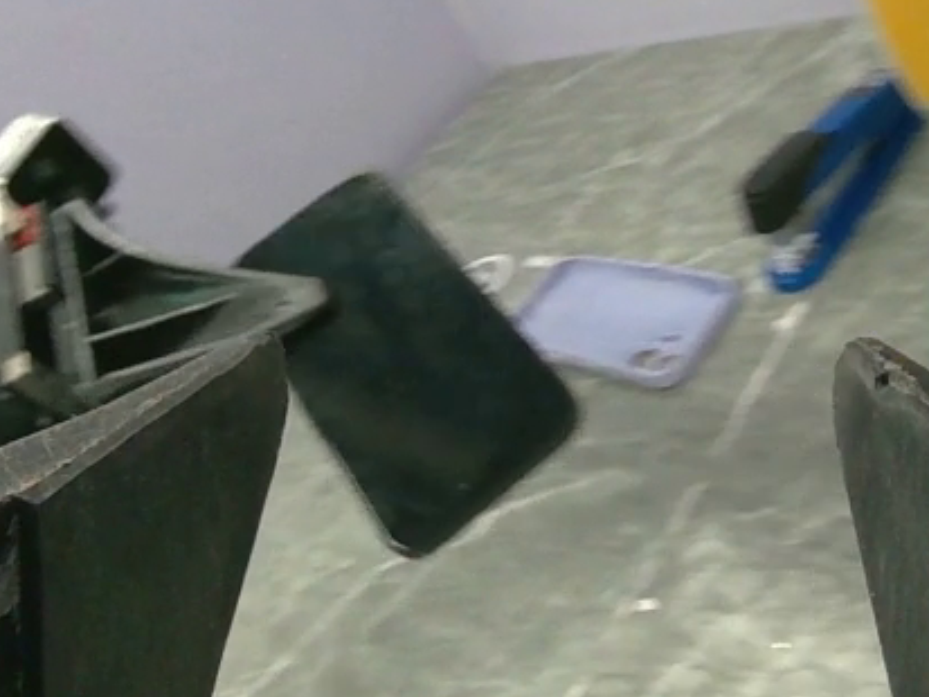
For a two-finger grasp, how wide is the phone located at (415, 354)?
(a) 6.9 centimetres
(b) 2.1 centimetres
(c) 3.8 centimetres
a
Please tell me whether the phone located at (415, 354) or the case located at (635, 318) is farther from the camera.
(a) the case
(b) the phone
a
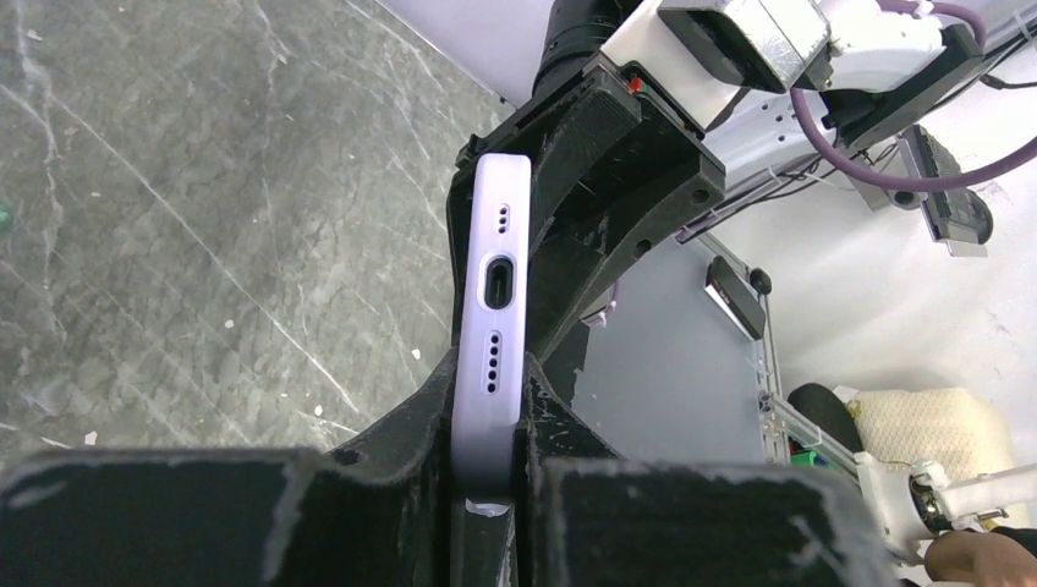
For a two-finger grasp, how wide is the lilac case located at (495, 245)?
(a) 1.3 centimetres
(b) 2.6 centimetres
a
